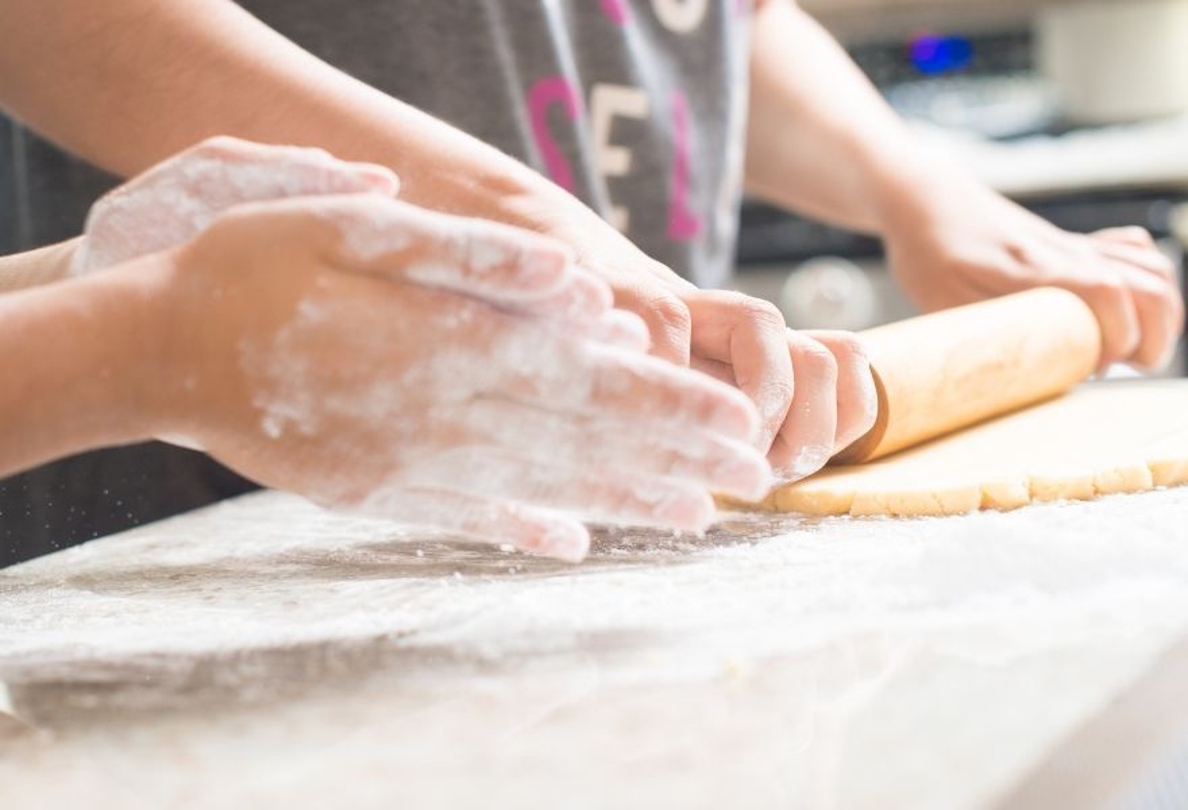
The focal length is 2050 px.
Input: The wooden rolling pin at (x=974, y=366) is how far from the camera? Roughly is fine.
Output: 79 cm
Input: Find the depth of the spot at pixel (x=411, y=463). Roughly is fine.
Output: 54 cm
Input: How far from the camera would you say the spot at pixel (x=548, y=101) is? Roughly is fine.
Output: 95 cm
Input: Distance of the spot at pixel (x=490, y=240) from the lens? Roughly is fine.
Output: 52 cm
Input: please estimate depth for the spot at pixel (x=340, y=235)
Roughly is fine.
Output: 51 cm
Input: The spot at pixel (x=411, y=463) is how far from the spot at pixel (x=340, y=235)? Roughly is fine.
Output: 7 cm
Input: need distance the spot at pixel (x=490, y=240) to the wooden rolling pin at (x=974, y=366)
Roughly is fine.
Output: 32 cm
